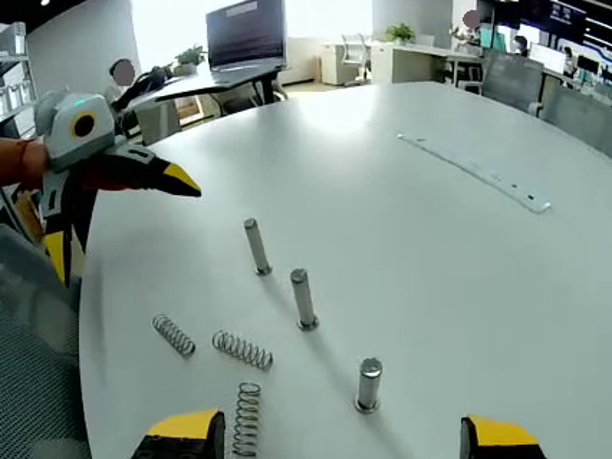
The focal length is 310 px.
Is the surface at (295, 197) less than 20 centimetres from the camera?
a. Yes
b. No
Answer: b
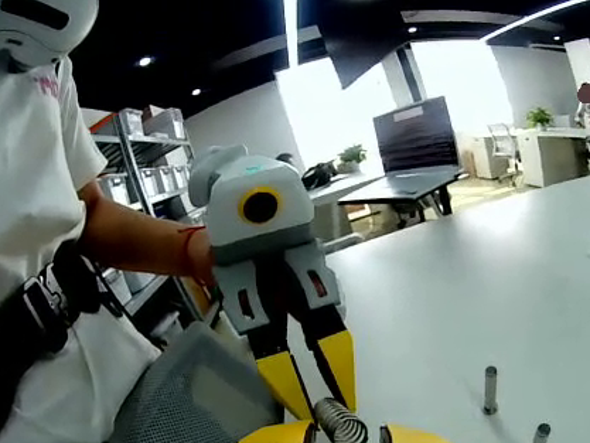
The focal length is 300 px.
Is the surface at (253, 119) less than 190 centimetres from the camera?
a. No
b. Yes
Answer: a
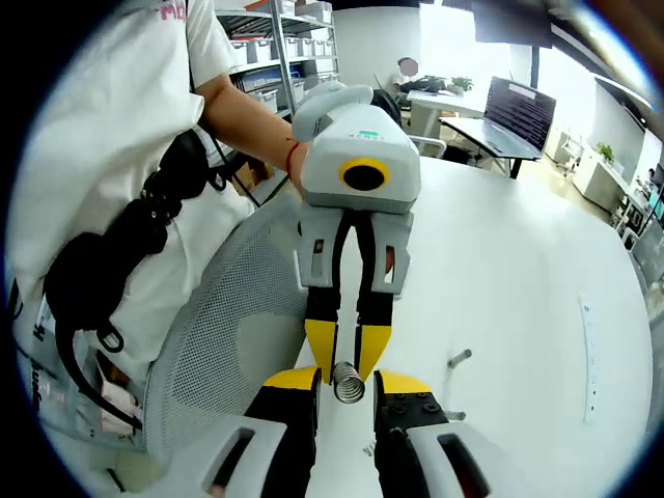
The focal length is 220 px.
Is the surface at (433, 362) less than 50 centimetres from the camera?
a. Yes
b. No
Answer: a
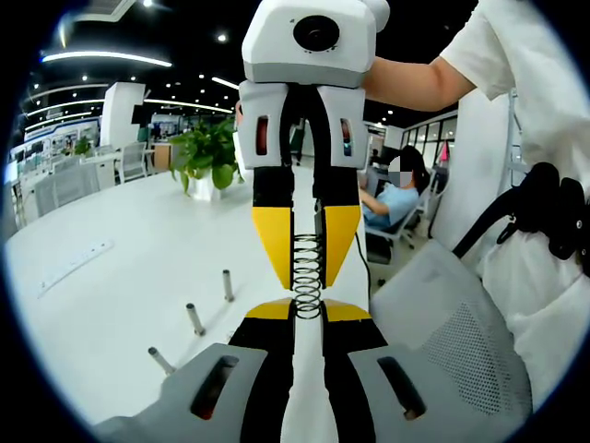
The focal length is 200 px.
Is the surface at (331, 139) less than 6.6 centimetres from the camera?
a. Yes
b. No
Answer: b
